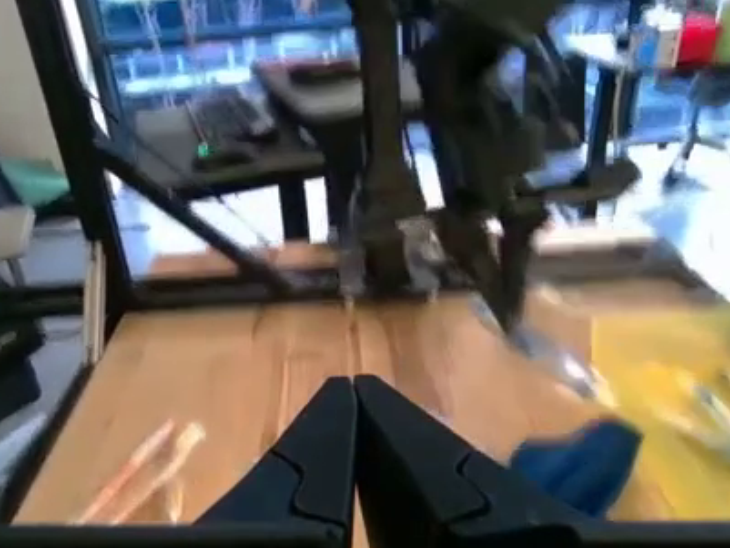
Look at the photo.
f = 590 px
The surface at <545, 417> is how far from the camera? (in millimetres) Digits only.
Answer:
579
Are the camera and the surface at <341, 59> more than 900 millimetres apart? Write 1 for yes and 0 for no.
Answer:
1
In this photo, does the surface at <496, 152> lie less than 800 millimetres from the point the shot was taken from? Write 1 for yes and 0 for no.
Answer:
1
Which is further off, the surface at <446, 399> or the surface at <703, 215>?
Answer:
surface at <703, 215>
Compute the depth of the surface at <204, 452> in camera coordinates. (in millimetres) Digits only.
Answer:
546
